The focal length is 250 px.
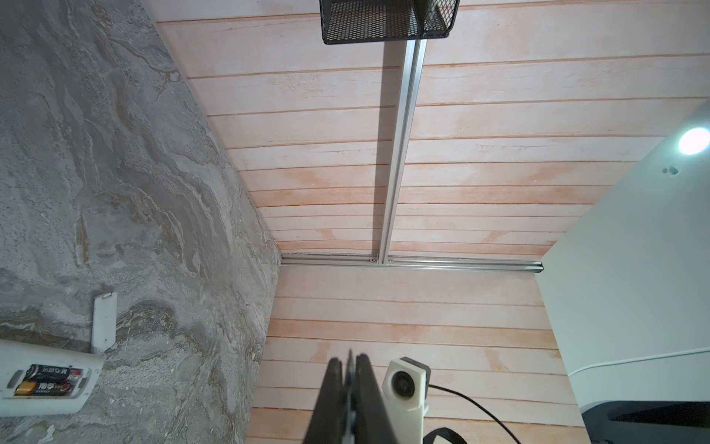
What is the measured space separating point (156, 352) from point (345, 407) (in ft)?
1.351

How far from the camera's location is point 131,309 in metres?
0.320

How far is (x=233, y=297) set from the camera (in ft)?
1.888

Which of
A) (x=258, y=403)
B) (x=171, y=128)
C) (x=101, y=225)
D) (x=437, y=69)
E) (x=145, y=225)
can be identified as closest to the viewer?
(x=101, y=225)

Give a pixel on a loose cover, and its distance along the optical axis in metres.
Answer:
(103,322), 0.279 metres

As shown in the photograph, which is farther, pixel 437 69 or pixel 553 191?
pixel 553 191

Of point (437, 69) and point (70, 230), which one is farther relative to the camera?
point (437, 69)

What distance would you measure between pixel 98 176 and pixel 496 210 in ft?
2.725

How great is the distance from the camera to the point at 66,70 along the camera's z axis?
0.247m

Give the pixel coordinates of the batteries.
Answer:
(50,380)

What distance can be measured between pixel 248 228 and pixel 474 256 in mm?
775

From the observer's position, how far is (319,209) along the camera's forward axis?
74.1cm

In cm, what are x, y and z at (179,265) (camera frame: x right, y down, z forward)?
(-27.1, 5.4, 40.2)

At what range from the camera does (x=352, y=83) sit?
0.450 meters

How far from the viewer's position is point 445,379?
0.762 meters

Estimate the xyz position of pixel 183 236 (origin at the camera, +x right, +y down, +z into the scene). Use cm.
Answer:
(-27.0, 1.1, 41.1)

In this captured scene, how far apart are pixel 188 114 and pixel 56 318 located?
1.036 ft

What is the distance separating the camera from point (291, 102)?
1.575 feet

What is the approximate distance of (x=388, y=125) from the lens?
1.698ft
